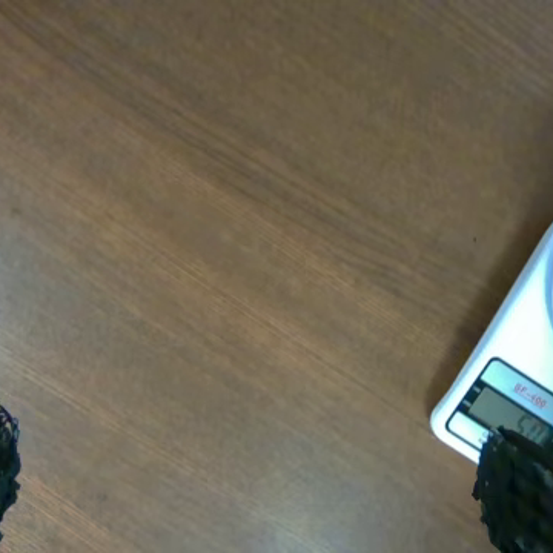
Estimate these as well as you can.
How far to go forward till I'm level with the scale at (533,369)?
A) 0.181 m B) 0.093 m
A) 0.181 m
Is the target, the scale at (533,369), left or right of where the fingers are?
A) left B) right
B) right
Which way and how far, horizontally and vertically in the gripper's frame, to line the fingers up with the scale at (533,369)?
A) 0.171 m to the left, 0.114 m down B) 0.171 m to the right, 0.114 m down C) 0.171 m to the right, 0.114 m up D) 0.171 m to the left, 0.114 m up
B) 0.171 m to the right, 0.114 m down
